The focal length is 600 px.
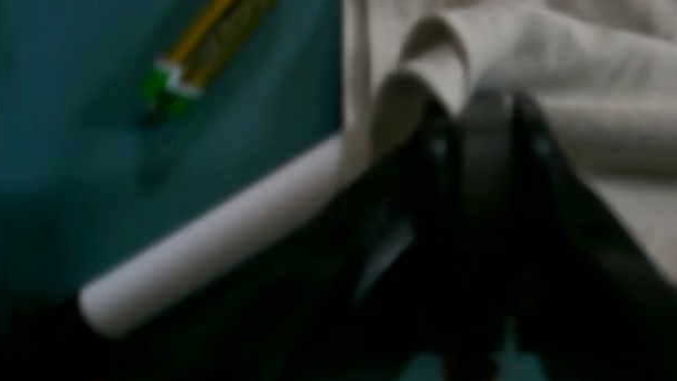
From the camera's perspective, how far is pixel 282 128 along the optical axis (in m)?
0.19

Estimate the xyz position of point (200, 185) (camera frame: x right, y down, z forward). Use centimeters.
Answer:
(-3.8, -0.1, 18.8)

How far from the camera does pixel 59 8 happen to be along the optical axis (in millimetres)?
196

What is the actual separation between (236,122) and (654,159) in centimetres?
12.0

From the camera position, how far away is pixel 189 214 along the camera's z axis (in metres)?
0.19

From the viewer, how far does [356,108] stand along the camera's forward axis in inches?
7.19

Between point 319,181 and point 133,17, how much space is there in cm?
7.3

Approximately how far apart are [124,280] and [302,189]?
0.168 feet

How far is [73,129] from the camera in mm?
194

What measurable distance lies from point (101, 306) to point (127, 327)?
0.01m

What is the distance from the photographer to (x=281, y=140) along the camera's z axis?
0.19 m

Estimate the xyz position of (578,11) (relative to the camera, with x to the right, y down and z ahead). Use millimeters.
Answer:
(74, -56, 174)

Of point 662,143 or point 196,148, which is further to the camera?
point 196,148

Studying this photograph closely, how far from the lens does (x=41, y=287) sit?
7.58 inches

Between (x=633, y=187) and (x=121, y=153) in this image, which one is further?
(x=121, y=153)

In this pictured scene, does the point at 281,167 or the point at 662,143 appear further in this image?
the point at 281,167

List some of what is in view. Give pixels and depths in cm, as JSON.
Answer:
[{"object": "battery", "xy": [213, 36], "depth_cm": 18.0}, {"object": "white stick", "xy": [205, 250], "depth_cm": 17.7}]

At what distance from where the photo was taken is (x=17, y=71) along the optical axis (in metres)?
0.20
